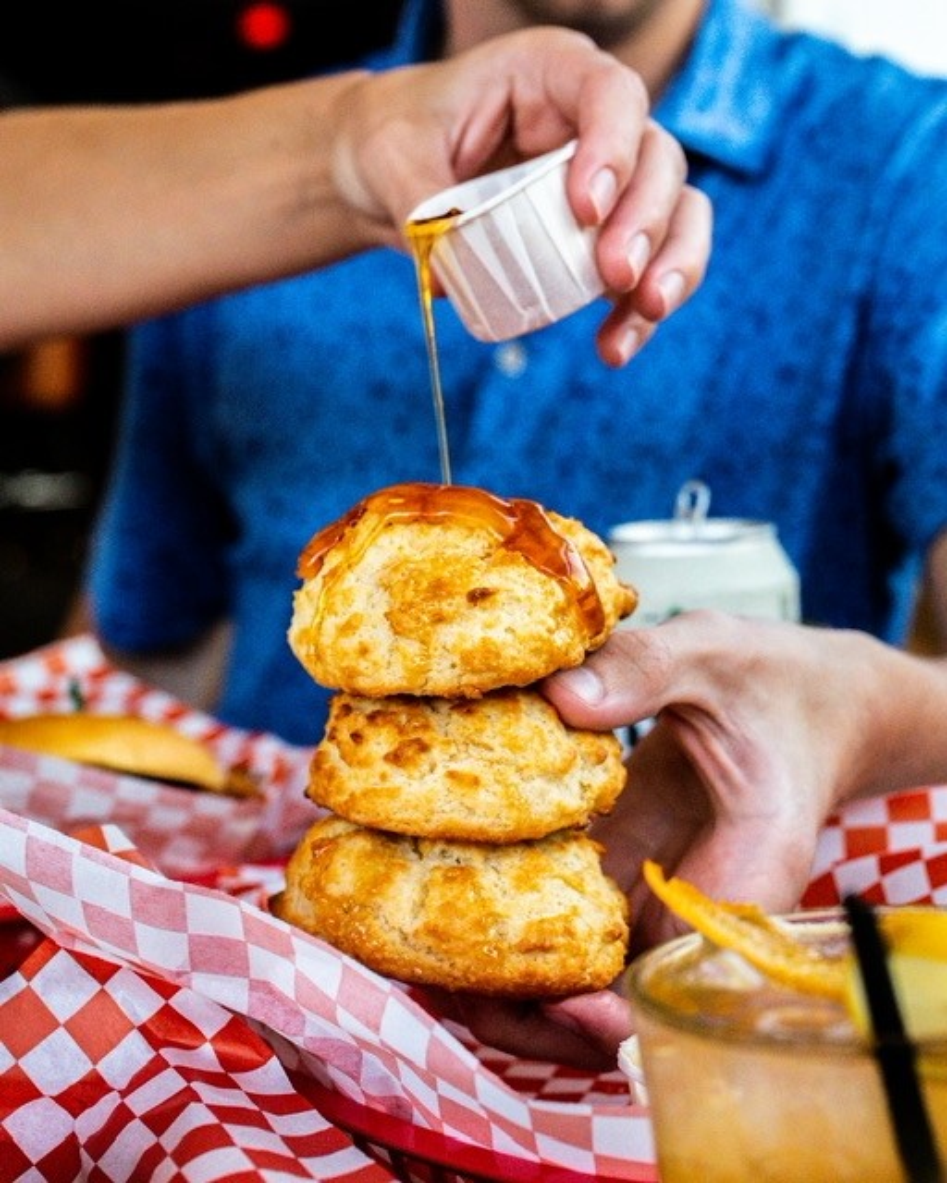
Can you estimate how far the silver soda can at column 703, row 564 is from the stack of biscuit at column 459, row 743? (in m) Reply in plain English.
approx 0.186 m
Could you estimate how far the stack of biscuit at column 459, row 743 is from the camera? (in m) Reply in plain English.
Approximately 0.546 m.
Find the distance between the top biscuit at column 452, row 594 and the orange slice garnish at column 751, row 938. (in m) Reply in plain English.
About 0.137 m, straight-line.
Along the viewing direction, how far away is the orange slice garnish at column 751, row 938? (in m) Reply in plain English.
Approximately 0.430 m.
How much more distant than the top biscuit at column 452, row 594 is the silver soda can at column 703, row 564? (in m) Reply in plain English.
I'd say 0.174 m.
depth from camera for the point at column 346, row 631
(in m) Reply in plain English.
The camera is 0.542 m from the point at column 346, row 631.
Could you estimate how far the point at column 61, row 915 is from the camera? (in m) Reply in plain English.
The point at column 61, row 915 sits about 0.521 m away.
